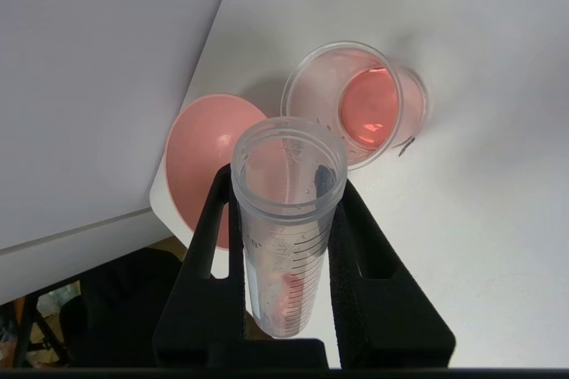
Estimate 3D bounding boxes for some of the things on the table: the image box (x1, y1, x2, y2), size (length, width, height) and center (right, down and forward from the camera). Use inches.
1. clear plastic cup: [281, 42, 427, 169]; [3.2, 3.2, 4.2]; [2.2, -2.4, 10.5] in

